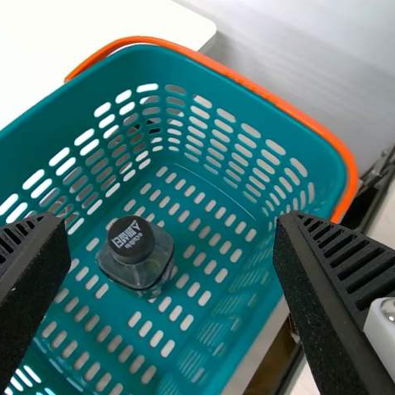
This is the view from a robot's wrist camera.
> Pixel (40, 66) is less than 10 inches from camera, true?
No
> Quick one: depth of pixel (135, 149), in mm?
431 millimetres.
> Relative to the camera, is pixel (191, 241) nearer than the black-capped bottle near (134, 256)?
No
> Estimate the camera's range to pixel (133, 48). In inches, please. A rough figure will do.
Pixel (133, 48) sits about 13 inches away.
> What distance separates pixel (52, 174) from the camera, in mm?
330 millimetres from the camera.
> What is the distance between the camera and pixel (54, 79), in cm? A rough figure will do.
Depth: 52 centimetres.
